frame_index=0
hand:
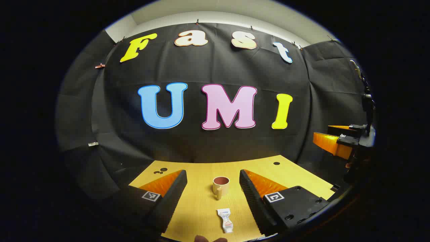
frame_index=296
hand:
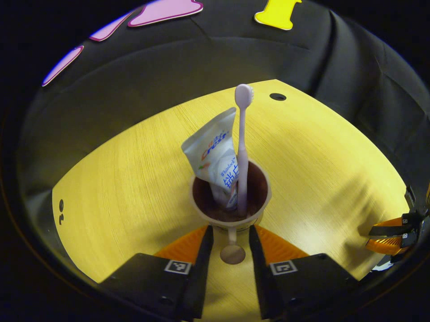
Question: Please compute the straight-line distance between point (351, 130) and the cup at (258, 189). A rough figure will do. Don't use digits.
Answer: forty-two centimetres

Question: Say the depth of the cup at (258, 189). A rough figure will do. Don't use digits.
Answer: fifteen centimetres

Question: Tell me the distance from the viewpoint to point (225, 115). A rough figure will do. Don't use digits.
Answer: nine centimetres

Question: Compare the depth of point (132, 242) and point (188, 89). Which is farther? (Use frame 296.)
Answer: point (188, 89)

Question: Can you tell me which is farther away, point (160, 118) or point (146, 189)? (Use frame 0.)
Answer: point (160, 118)

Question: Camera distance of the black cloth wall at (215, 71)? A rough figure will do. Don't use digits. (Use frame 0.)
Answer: fifty-seven centimetres

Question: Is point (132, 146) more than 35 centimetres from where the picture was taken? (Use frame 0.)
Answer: yes

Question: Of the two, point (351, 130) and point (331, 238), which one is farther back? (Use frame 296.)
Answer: point (351, 130)

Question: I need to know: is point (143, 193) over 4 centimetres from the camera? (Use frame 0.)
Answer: yes

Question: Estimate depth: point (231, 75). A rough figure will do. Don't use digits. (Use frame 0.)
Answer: fifty-nine centimetres

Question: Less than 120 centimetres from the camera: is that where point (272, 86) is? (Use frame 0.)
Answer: yes

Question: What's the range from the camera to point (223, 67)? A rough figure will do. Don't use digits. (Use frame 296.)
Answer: thirty-two centimetres

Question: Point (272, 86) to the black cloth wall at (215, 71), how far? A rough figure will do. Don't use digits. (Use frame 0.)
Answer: forty centimetres

